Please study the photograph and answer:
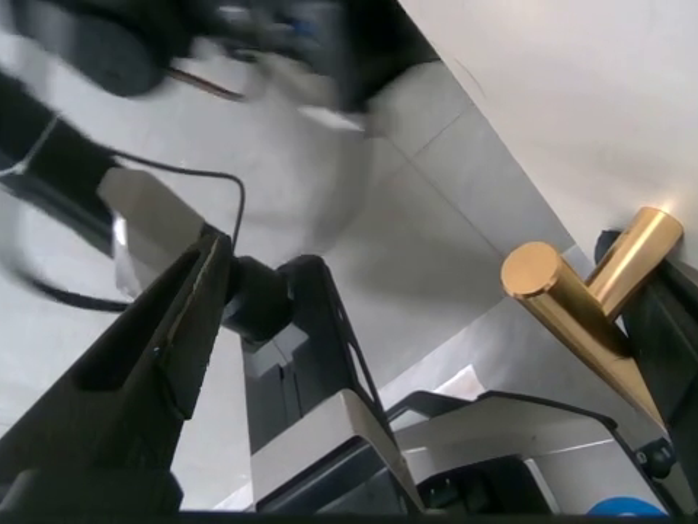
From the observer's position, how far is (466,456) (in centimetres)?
58.6

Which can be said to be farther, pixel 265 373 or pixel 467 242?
pixel 467 242

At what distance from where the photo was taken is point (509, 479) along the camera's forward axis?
0.541 meters

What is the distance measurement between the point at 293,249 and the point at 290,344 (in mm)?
273

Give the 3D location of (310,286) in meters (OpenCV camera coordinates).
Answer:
(-0.043, 0.027, 0.544)

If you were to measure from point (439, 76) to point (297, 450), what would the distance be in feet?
1.455

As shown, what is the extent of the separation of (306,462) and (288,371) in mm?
99

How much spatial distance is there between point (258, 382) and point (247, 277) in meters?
0.116

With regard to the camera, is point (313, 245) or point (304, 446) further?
point (313, 245)

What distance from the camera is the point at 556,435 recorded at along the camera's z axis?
20.96 inches

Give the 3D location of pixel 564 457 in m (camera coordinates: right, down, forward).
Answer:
(0.247, 0.224, 0.518)

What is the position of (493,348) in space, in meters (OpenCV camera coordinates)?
(0.259, 0.154, 0.822)

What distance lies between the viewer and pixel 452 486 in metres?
0.579

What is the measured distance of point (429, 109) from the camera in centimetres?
57.7

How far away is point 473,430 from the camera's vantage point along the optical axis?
0.599 m

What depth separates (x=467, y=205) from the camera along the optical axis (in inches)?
27.41

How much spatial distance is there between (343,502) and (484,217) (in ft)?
1.505

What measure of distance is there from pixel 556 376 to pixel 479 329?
6.80 inches

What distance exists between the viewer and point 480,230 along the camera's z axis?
2.407 feet

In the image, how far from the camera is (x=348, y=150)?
24.72 inches

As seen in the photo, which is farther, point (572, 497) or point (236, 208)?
point (236, 208)
